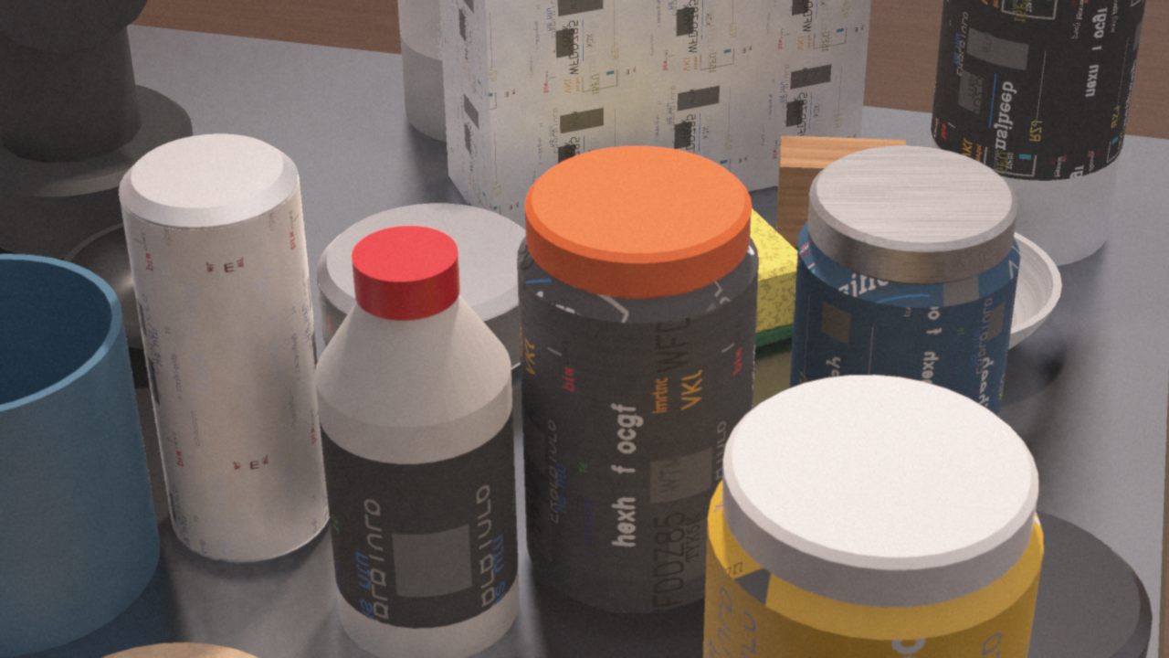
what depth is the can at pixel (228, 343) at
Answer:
roughly 0.60 meters
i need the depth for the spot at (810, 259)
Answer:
roughly 0.62 meters
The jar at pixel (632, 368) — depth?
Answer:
roughly 0.57 meters
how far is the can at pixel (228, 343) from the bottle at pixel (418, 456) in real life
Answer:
roughly 0.07 meters
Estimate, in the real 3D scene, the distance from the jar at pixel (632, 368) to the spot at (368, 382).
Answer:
roughly 0.07 meters
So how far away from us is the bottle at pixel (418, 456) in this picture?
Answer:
roughly 0.56 meters
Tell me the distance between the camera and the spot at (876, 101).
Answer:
roughly 2.48 meters
